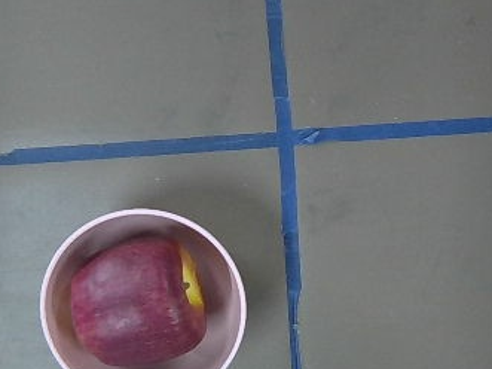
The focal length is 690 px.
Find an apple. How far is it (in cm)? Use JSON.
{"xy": [138, 314], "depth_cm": 39.3}
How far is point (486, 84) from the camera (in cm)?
44.7
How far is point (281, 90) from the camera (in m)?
0.44
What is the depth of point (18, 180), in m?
0.45
